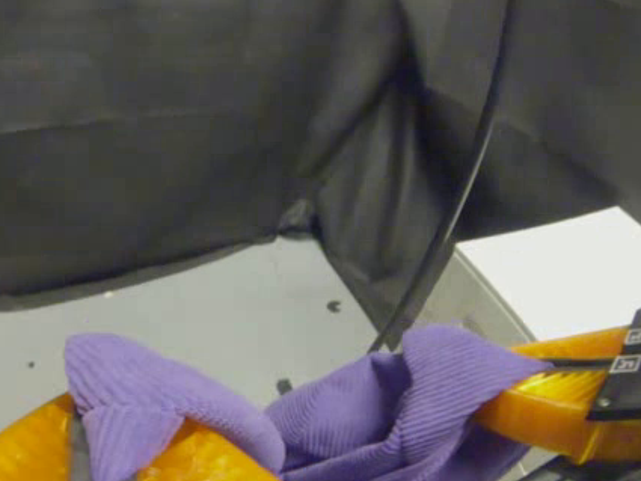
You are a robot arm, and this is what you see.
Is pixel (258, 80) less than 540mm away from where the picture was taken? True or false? False.
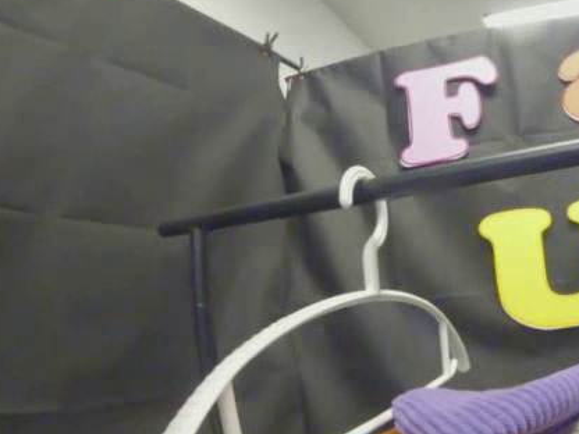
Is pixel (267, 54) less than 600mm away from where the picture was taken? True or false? False.
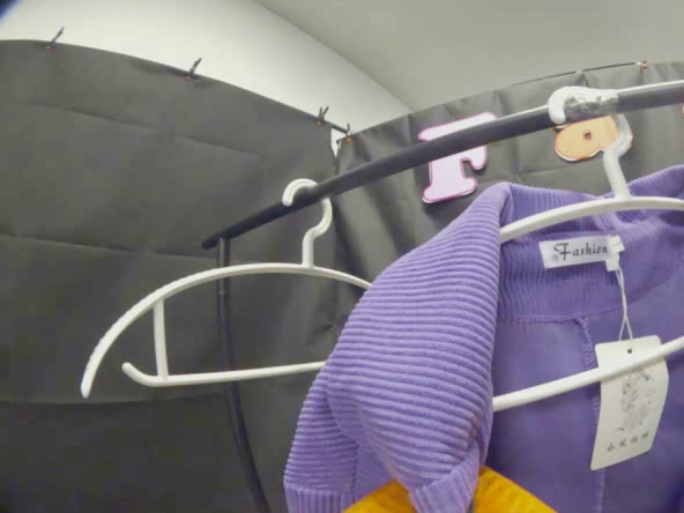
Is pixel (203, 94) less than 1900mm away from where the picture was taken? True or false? True.
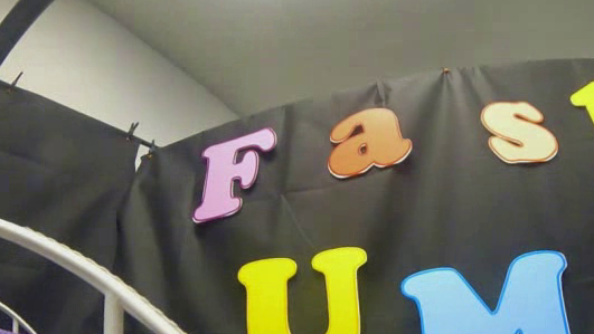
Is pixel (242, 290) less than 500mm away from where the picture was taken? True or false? False.
